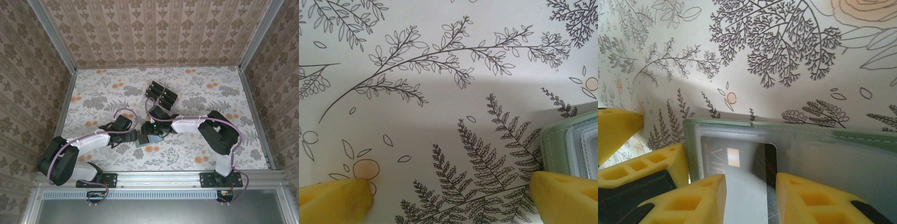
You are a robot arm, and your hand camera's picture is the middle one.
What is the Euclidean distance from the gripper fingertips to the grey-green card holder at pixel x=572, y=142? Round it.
6 cm

